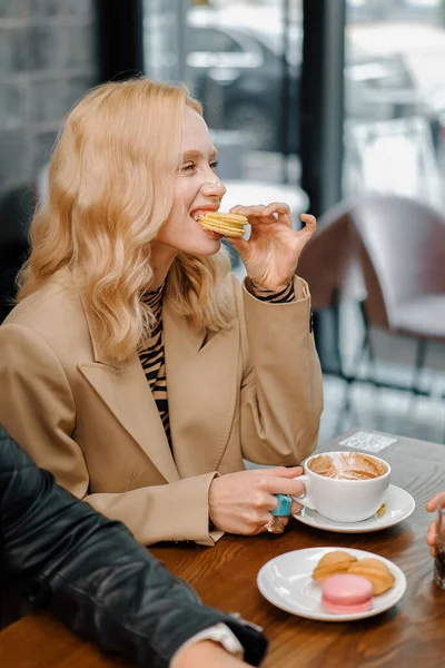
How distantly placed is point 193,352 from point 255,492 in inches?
19.3

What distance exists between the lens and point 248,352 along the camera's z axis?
2029mm

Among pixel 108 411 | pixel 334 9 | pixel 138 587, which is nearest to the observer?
pixel 138 587

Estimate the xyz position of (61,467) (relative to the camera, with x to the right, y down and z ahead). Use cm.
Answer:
(-27, 22, 164)

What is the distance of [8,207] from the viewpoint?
4484 millimetres

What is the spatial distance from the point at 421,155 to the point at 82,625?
3.75 meters

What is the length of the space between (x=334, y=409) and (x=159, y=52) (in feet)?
6.58

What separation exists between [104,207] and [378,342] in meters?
3.15

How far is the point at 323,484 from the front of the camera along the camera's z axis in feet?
4.83

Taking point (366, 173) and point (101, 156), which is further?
point (366, 173)

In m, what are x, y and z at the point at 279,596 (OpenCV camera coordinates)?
(0.07, 0.34, 1.29)

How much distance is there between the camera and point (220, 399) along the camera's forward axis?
193 centimetres

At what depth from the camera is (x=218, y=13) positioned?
482 cm

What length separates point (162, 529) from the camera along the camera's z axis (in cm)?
150

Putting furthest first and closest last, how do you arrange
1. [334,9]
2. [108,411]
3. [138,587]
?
[334,9] > [108,411] > [138,587]

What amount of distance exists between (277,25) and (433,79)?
30.2 inches

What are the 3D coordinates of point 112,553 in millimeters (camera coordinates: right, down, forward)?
(-145, 292, 1313)

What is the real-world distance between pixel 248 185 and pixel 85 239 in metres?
3.00

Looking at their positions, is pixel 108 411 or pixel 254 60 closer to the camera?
pixel 108 411

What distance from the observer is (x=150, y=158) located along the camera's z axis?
183 cm

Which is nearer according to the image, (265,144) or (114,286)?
(114,286)

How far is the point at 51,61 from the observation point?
4578 mm

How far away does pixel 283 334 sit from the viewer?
1.89 metres
